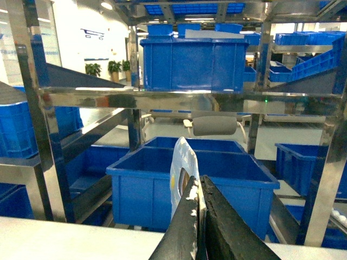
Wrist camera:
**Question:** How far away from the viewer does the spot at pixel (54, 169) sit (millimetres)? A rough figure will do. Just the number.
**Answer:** 537

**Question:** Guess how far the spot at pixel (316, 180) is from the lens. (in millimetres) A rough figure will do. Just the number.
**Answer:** 472

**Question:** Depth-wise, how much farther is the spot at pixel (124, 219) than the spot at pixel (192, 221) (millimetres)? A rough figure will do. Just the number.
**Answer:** 563

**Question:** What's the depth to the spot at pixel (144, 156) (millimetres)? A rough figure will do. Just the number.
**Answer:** 952

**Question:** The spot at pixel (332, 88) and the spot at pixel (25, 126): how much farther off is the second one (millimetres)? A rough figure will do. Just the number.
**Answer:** 147

